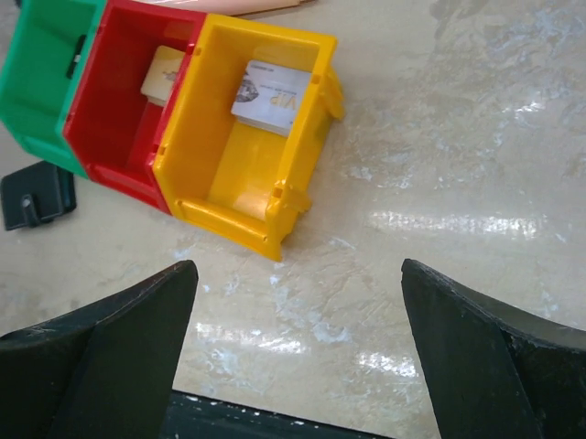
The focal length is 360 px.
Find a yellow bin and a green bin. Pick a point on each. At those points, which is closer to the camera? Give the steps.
Yellow bin: at (233, 178), depth ≈ 36.4 cm
Green bin: at (37, 91), depth ≈ 41.2 cm
Depths: 36.4 < 41.2
Closer: yellow bin
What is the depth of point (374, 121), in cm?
32.5
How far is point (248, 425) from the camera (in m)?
0.338
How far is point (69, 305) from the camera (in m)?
0.430
